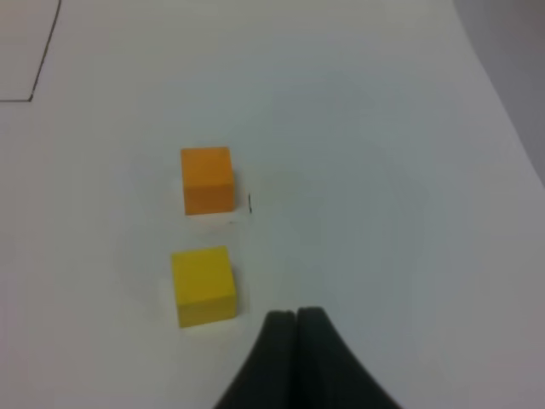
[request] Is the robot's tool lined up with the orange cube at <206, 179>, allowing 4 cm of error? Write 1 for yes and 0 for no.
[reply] 0
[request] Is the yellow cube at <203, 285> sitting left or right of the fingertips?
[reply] left
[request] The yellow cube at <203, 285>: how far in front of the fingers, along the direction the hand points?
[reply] roughly 21.3 cm
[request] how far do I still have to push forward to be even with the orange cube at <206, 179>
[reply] roughly 29.4 cm
